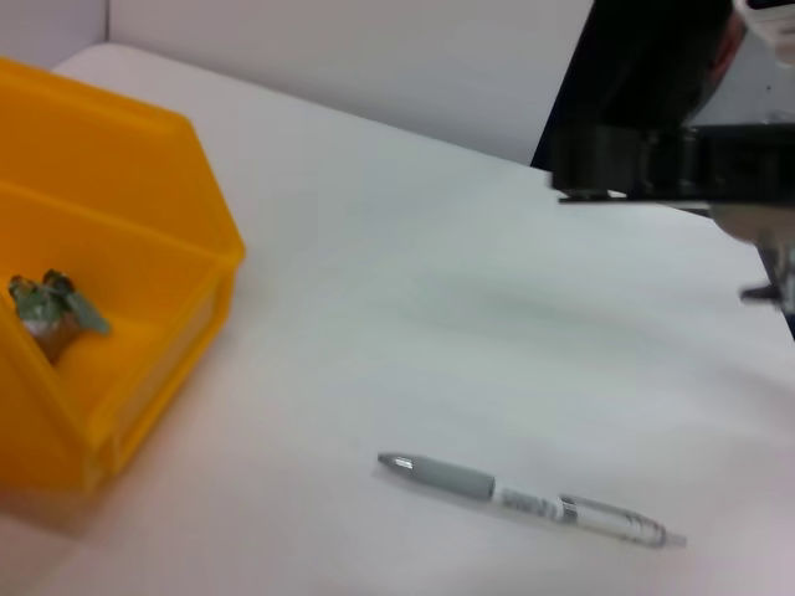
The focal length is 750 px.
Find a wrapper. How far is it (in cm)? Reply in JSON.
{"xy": [50, 312], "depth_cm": 36.5}
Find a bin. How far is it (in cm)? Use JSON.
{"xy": [188, 248], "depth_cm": 36.8}
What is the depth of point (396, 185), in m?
0.591
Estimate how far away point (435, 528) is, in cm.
34.4
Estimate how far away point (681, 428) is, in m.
0.437
